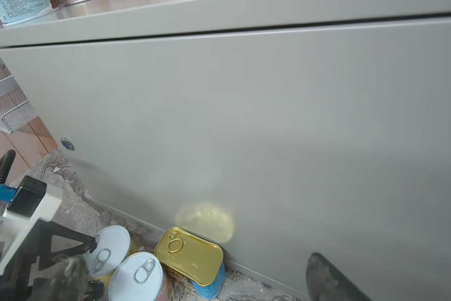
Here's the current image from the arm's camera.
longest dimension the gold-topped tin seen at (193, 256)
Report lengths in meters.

Roughly 0.098 m.

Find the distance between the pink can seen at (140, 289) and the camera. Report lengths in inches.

Roughly 12.2 in.

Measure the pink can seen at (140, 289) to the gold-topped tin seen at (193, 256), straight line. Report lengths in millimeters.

Roughly 78 mm.

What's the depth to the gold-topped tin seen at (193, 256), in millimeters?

Roughly 340 mm.

